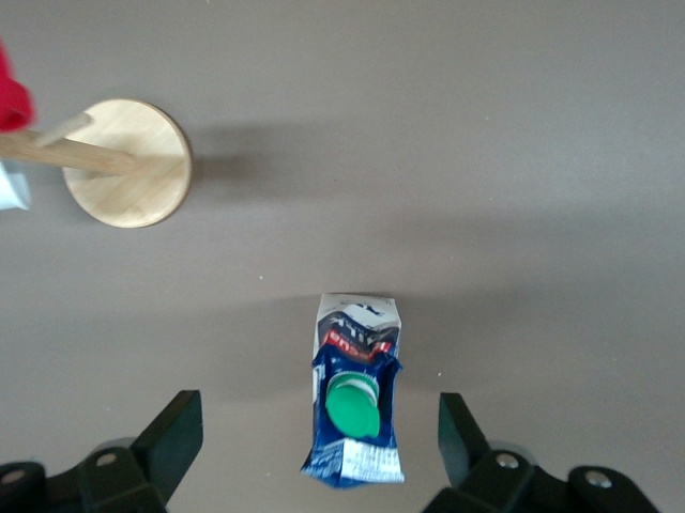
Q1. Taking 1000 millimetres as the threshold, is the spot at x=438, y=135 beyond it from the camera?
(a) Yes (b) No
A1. (b)

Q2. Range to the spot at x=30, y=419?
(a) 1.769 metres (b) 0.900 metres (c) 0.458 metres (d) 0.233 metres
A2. (c)

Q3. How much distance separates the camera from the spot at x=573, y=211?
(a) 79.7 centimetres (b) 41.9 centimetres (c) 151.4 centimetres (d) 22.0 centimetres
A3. (b)

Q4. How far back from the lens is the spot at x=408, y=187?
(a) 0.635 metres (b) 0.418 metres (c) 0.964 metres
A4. (b)

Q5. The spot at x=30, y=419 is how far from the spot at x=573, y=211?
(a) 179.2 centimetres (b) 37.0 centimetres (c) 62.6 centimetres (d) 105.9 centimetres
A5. (c)

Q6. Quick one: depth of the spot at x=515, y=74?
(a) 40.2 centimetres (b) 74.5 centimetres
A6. (a)

